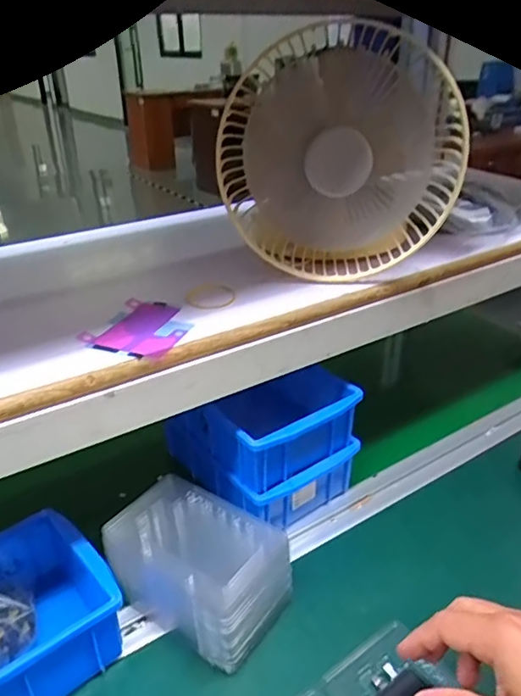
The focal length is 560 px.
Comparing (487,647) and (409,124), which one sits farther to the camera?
(409,124)

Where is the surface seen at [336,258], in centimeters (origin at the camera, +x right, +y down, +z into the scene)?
(7.2, -8.5, 52.7)

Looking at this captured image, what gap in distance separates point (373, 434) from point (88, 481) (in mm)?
643

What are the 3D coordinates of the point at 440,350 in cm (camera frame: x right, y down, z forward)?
(31.1, 0.4, 96.3)

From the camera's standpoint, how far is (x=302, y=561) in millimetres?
522

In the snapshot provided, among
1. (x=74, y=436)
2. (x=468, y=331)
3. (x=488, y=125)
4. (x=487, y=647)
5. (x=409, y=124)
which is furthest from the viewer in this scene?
(x=488, y=125)

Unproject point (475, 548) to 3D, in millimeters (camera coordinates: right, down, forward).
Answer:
(233, 218, 605)

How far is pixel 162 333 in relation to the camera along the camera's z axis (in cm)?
41.1

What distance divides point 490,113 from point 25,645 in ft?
7.76

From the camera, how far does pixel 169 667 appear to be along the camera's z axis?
42.3 cm

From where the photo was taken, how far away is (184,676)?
1.370 ft

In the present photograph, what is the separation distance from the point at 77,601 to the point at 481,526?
0.42 m

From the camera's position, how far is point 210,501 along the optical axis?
47.8cm

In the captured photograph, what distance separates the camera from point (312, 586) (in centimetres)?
50.8

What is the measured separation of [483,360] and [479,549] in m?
0.37

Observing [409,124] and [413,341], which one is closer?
[409,124]

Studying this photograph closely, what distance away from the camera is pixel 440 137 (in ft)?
1.54

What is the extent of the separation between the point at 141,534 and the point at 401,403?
720 millimetres

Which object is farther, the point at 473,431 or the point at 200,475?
the point at 473,431

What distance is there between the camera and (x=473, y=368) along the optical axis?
36.28 inches

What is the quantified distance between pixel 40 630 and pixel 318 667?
21.9cm

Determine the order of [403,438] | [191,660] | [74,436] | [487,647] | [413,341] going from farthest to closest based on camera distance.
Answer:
[403,438]
[413,341]
[191,660]
[74,436]
[487,647]

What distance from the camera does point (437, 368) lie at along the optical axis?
0.98 metres
